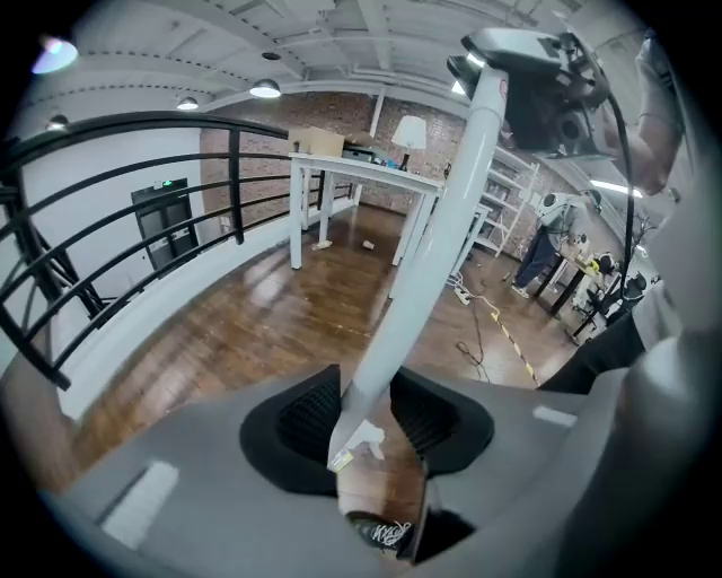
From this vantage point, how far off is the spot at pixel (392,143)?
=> 111.3in
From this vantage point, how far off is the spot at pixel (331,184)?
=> 50.7in
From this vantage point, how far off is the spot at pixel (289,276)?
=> 44.7in
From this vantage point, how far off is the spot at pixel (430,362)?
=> 31.7in
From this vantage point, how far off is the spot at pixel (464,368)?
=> 31.7in
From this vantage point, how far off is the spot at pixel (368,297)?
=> 44.5in
